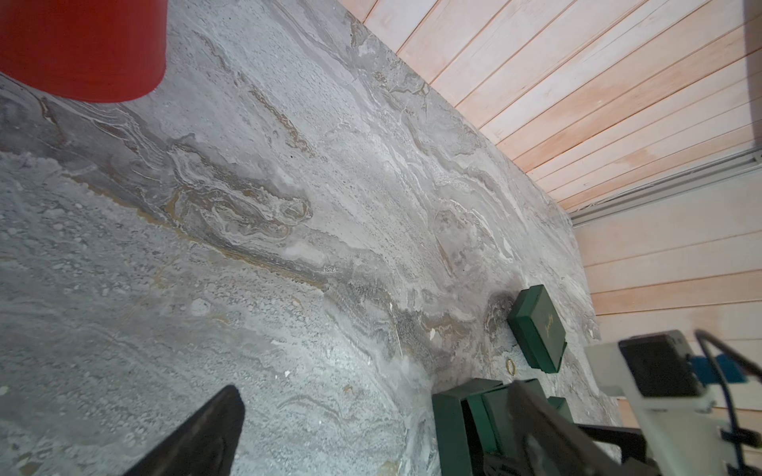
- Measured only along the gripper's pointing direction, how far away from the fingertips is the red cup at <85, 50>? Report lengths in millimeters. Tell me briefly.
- 102 mm forward.
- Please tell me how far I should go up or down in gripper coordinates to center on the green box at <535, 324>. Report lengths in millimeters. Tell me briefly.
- It's 164 mm down.
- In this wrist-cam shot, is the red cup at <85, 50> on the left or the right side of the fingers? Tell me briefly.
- The red cup at <85, 50>? left.
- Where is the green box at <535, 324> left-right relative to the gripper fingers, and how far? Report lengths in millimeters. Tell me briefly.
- I'd say 217 mm to the right.
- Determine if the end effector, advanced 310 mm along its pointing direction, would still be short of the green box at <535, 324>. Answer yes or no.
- No.
